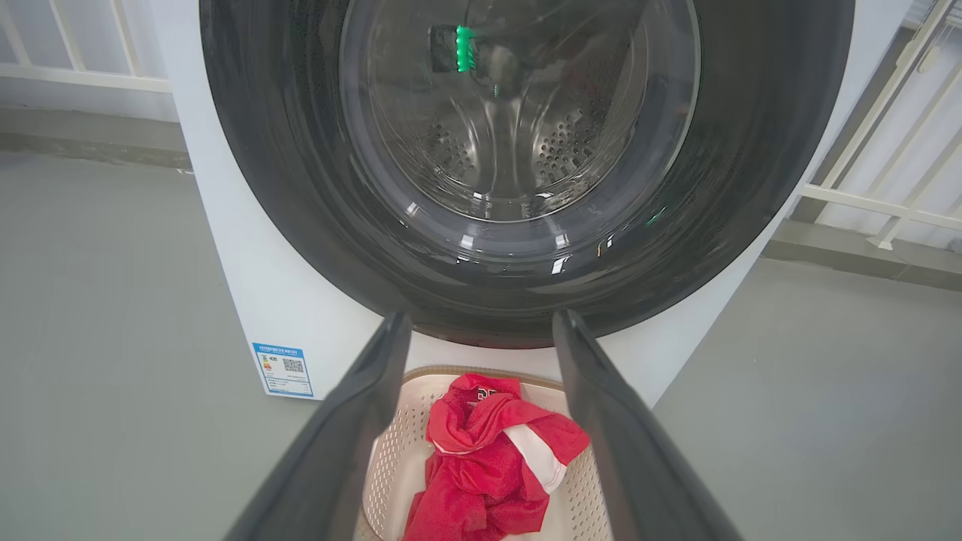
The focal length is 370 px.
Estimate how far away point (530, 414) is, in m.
0.429
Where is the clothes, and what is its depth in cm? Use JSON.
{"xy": [481, 458], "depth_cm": 42.4}
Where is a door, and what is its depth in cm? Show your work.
Pixel: (301, 188)
Edges: (243, 174), (800, 174)
Apparent size = 800 - 243 = 557 px
Physical size ~ 47.6 cm
Distance = focal length * physical size / apparent size = 370 * 47.6 / 557 = 31.6 cm
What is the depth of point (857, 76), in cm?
29.1
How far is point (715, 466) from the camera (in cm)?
56.9
